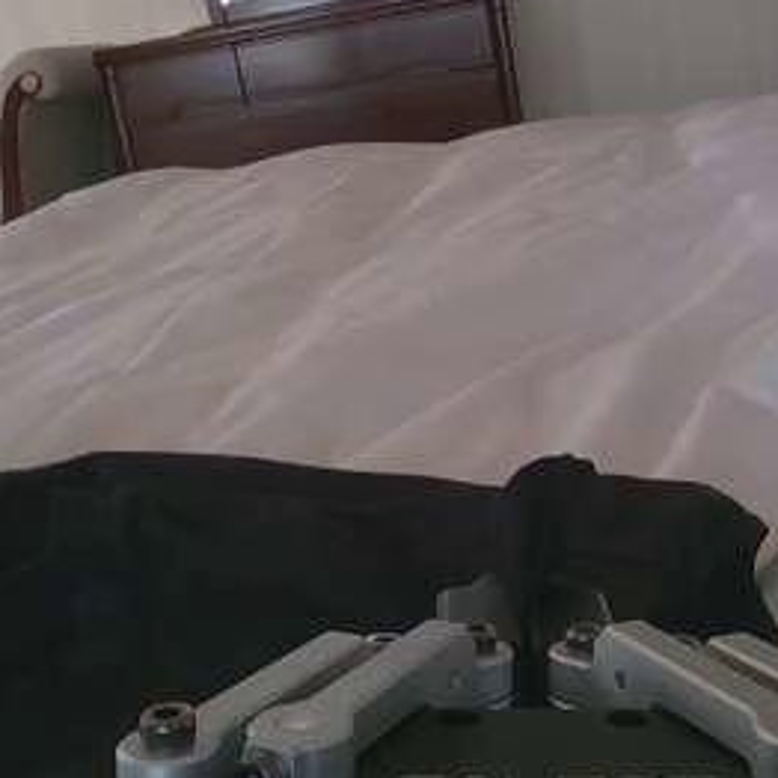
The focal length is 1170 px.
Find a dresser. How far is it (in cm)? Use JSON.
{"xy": [408, 66], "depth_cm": 318.3}
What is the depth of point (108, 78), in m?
3.269
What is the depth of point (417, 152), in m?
1.589
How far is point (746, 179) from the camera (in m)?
0.908
